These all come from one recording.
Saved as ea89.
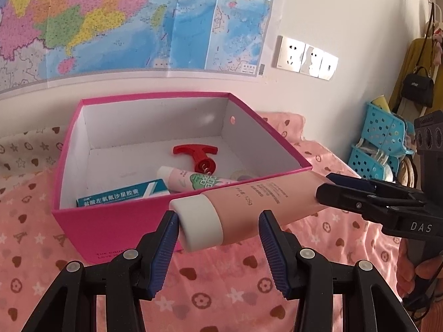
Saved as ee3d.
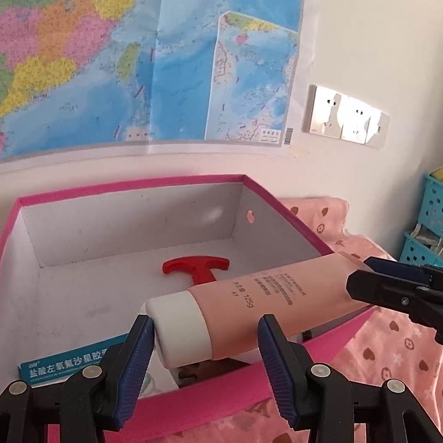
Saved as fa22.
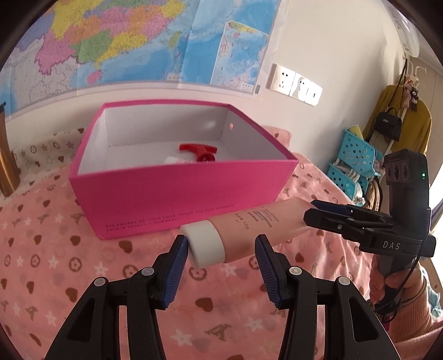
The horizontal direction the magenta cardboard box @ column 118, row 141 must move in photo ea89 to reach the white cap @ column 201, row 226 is right.
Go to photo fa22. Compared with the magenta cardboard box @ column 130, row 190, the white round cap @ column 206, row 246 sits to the right in the photo.
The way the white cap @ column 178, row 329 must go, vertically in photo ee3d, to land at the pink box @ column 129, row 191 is up.
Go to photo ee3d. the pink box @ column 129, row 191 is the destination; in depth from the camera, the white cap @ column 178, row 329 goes farther
